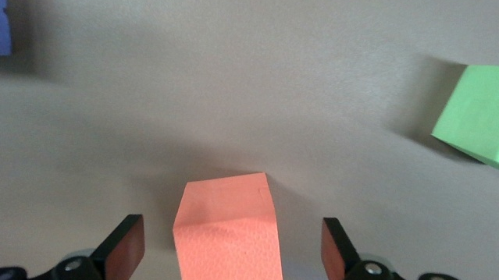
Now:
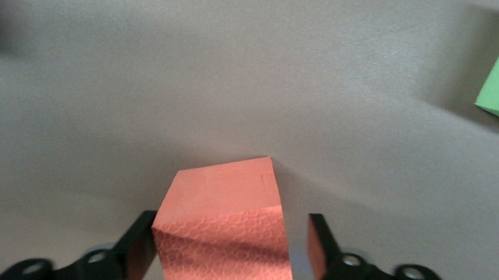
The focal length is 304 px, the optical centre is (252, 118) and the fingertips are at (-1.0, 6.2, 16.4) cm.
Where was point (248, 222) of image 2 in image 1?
[249, 227]
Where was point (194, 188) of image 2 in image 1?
[202, 197]
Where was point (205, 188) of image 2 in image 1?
[212, 198]
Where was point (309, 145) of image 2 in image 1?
[297, 163]
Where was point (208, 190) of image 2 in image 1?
[214, 200]
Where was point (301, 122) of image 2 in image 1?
[291, 144]
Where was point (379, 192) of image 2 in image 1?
[354, 204]
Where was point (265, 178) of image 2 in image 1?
[262, 191]
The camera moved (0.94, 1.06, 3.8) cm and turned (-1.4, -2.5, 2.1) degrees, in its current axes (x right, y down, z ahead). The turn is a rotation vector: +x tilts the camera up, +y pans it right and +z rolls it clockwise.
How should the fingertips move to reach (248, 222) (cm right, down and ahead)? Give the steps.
Match in image 1: (249, 227)
Lens distortion: small
Corrected for the turn = (249, 227) rotated by (1.4, 2.5, -2.1) degrees = (266, 219)
Disparity in x = 266 - 248 = 18 px
Pixels from centre = 266 - 252 = 14 px
Depth = (focal length × move right - pixels from centre × move ahead) / disparity = (304 × 0.94 - 14 × 3.8) / 18 = (285.76 - 53.2) / 18 = 232.56 / 18 = 12.9 cm
Right of the camera = (x - centre x) × depth / focal length = (248 - 252) × 12.9 / 304 = -0.2 cm
Down from the camera = (y - centre y) × depth / focal length = (222 - 118) × 12.9 / 304 = 4.4 cm
Offset = (right, down, depth) - fingertips = (-0.2, 4.4, 12.9) - (-1.0, 6.2, 16.4) = (0.8, -1.8, -3.5) cm
Would the fingertips close on that exact spot? no
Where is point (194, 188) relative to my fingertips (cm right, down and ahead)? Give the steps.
Match in image 1: (202, 197)
Lens distortion: small
Corrected for the turn = (202, 197) rotated by (1.4, 2.5, -2.1) degrees = (219, 190)
Disparity in x = 219 - 194 = 25 px
Pixels from centre = 219 - 252 = -33 px
Depth = (focal length × move right - pixels from centre × move ahead) / disparity = (304 × 0.94 - (-33) × 3.8) / 25 = (285.76 - (-125.4)) / 25 = 411.16 / 25 = 16.4 cm
Right of the camera = (x - centre x) × depth / focal length = (194 - 252) × 16.4 / 304 = -3.1 cm
Down from the camera = (y - centre y) × depth / focal length = (188 - 118) × 16.4 / 304 = 3.8 cm
Offset = (right, down, depth) - fingertips = (-3.1, 3.8, 16.4) - (-1.0, 6.2, 16.4) = (-2.1, -2.4, 0.0) cm
Would the fingertips close on that exact spot? no
